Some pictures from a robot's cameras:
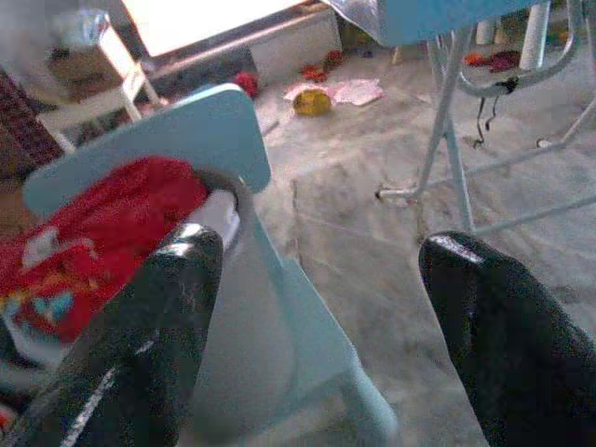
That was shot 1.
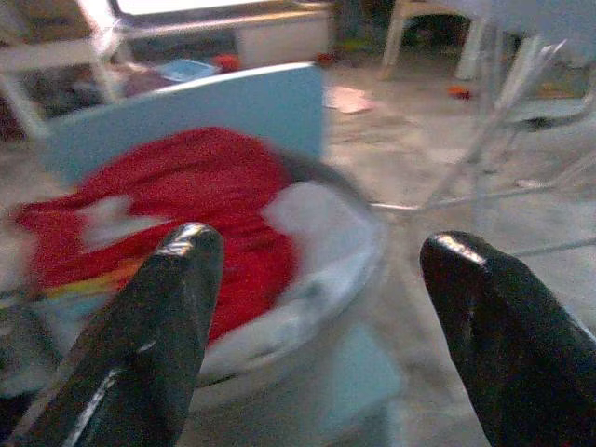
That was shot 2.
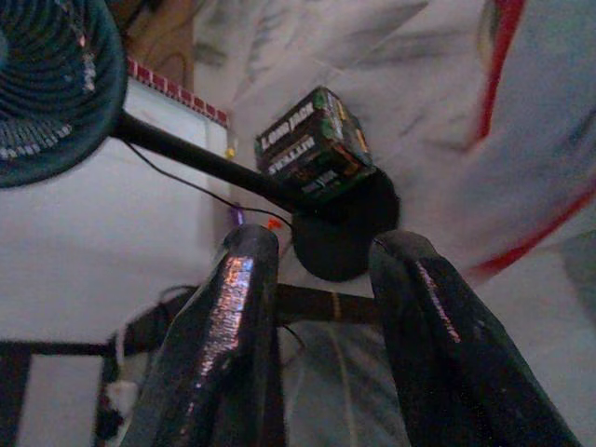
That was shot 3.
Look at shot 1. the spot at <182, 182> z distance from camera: 50.0 cm
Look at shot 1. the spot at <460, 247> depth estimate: 8.6 cm
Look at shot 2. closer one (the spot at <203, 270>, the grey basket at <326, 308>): The spot at <203, 270>
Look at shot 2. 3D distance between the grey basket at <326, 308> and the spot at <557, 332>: 20.8 cm
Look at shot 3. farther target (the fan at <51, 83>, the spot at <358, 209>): The spot at <358, 209>
